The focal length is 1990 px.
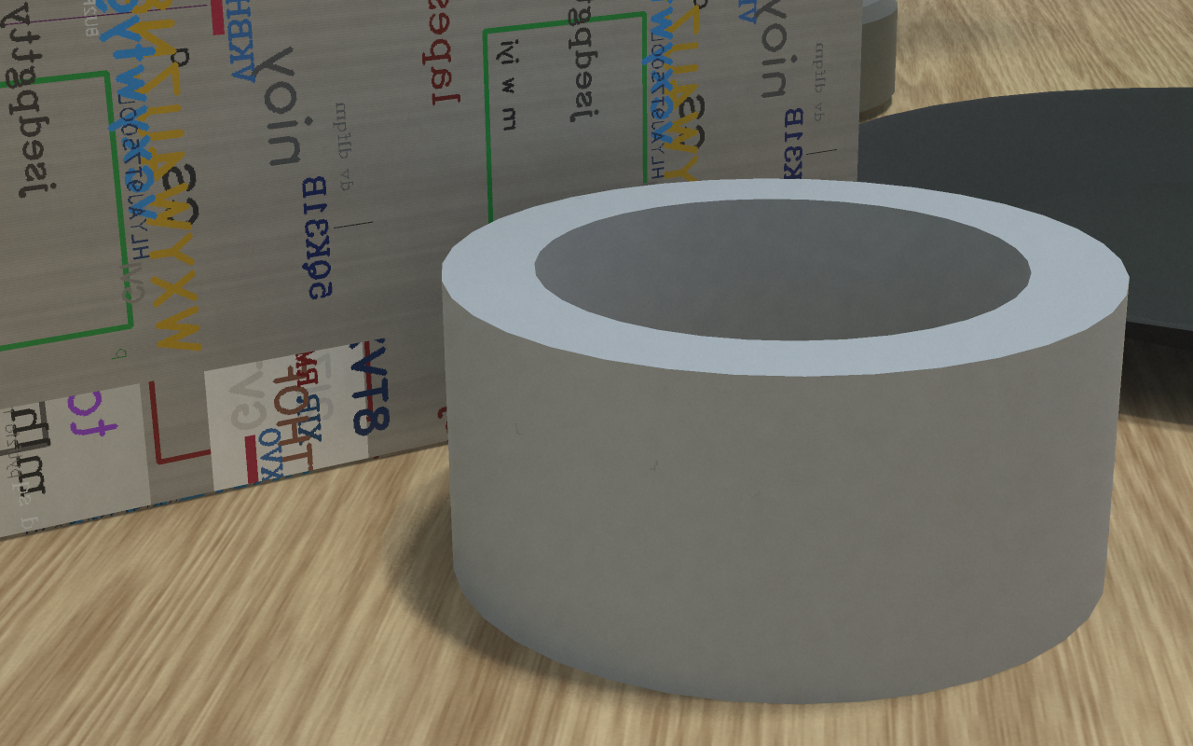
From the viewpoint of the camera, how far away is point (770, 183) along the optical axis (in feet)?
1.160

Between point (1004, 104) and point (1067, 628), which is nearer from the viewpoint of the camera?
point (1067, 628)

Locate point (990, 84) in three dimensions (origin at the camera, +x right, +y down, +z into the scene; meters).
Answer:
(0.132, -0.097, 0.669)

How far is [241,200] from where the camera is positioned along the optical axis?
0.333 meters

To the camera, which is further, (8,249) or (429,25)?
(429,25)

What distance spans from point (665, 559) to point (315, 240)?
0.103 meters

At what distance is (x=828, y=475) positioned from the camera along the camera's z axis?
26.3 centimetres

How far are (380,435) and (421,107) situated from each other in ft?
0.196

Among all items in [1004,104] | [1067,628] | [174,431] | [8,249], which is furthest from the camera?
[1004,104]

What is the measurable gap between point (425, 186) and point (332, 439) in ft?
0.158

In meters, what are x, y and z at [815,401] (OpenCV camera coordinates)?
(0.028, 0.004, 0.259)

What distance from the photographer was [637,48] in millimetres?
363

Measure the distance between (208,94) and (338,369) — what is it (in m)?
0.055

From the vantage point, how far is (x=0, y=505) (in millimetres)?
327

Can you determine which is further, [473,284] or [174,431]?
[174,431]

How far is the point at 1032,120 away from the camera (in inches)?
21.52

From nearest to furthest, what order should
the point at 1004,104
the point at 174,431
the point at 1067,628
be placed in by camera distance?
1. the point at 1067,628
2. the point at 174,431
3. the point at 1004,104

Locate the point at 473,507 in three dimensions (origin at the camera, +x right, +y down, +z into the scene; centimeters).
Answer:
(-1.8, 2.0, 29.7)

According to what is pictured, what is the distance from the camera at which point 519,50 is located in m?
0.351

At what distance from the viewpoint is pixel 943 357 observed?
0.264m

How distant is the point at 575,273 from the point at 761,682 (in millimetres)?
85

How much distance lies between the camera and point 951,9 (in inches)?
31.91
